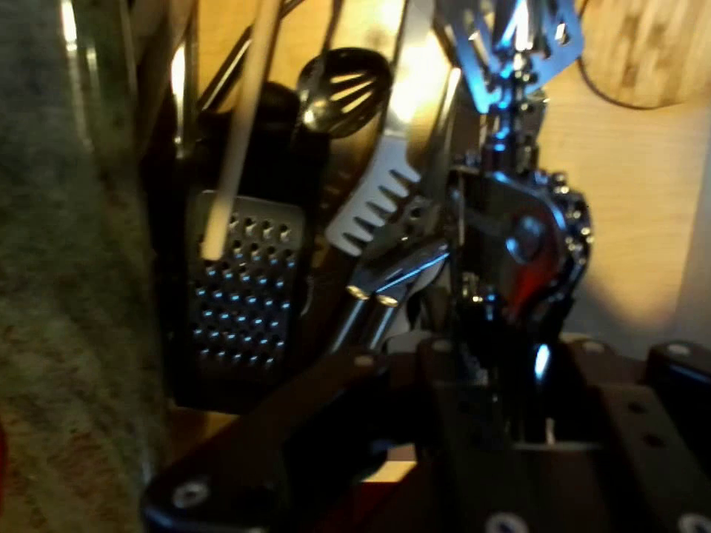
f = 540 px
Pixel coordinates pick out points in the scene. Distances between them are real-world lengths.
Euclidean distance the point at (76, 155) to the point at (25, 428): 0.14 m.
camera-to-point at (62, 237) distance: 0.24 m.
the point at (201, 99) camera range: 0.36 m.
